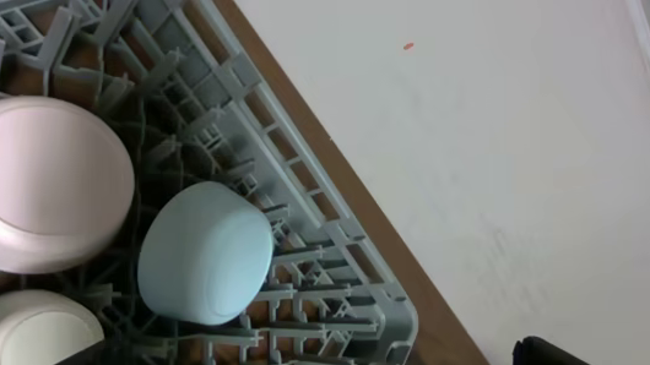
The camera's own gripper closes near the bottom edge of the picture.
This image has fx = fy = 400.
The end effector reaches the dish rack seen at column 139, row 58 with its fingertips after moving 0.175 m to the left, 0.044 m up and 0.340 m forward.
